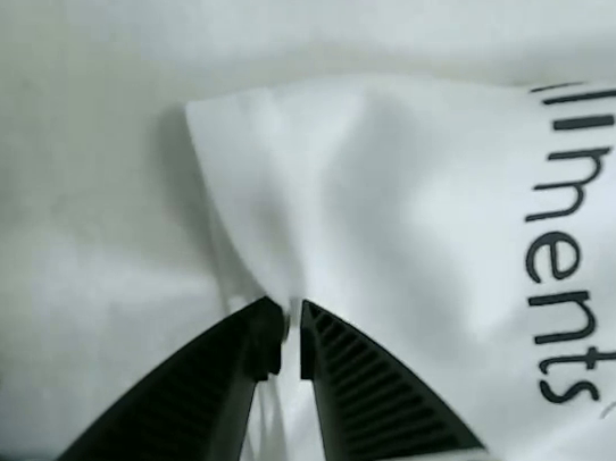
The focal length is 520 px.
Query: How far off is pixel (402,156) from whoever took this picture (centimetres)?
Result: Pixel (402,156) sits about 13.3 cm away.
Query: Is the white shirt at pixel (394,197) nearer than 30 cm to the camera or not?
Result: yes
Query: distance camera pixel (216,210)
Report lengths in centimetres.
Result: Roughly 13.4 cm from the viewpoint.
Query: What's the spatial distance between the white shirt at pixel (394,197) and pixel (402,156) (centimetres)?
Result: Straight line: 1.1 cm.
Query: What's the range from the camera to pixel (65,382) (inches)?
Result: Its depth is about 5.9 in.
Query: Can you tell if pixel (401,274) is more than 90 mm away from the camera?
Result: yes
